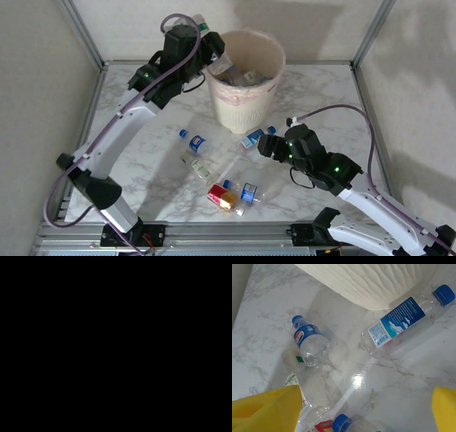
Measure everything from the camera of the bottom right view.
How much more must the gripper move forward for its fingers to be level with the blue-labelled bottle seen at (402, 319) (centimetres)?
17.6

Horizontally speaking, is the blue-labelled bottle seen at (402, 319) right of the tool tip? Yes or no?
Yes.

